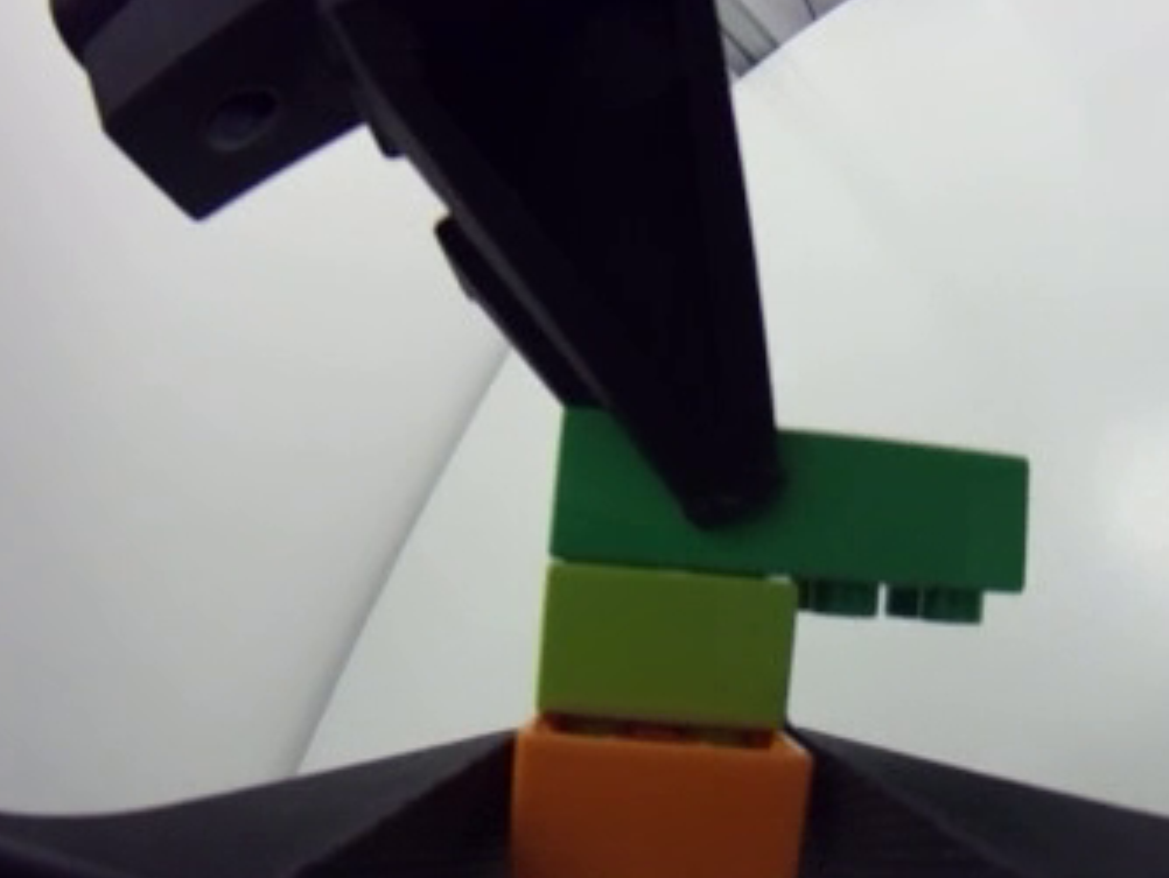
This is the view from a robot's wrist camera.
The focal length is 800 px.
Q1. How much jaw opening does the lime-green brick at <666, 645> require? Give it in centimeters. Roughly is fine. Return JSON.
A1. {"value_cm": 2}

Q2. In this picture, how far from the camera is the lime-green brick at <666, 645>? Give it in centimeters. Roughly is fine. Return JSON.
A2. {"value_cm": 9}

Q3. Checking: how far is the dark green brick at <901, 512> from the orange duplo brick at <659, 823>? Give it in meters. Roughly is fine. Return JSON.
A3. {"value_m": 0.05}

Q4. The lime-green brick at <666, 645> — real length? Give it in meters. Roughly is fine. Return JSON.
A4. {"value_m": 0.03}

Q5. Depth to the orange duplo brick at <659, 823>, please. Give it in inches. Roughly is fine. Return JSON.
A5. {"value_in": 3}

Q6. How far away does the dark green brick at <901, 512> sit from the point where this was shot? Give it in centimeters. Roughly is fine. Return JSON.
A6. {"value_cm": 10}

